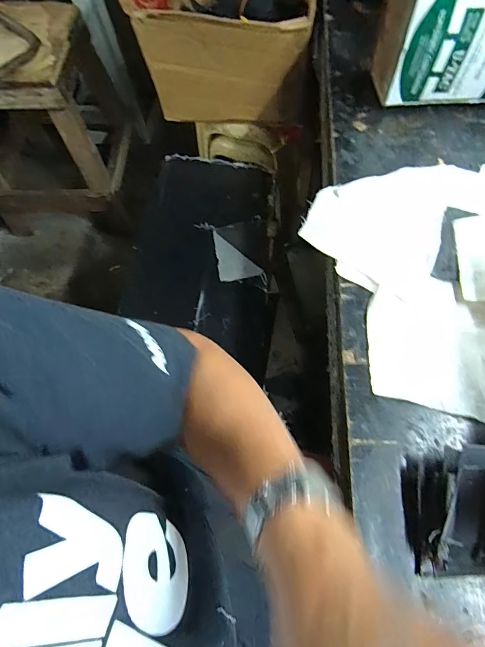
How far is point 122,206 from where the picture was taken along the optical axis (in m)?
1.424

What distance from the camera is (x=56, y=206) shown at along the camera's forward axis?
1333 millimetres

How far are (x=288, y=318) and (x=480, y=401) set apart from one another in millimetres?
867

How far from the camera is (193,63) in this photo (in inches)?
32.43

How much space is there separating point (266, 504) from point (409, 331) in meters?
0.292

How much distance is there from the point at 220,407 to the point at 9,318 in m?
0.133

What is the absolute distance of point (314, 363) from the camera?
115.4cm

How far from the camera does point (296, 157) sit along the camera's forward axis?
962 millimetres

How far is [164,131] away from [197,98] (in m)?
0.770

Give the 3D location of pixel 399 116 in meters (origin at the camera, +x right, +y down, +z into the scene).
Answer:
(0.240, -0.310, 0.546)

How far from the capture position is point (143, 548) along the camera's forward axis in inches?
8.32

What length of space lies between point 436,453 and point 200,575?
0.244 m

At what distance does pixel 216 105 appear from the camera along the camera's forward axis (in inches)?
35.19

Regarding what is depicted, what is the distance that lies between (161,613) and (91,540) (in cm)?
6.0

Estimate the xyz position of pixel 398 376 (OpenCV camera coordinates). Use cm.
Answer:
(17.0, 5.9, 38.1)

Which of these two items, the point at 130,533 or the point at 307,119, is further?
the point at 307,119

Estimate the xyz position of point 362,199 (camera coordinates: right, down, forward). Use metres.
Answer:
(0.155, -0.155, 0.460)

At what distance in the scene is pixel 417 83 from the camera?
51.1 centimetres

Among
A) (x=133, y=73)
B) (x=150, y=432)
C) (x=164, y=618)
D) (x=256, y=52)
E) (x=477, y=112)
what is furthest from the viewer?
(x=133, y=73)

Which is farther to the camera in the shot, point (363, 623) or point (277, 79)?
point (277, 79)

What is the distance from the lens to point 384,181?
1.528 ft

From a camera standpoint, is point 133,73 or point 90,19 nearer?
point 90,19

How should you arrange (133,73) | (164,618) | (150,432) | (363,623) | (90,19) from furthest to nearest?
(133,73)
(90,19)
(150,432)
(164,618)
(363,623)
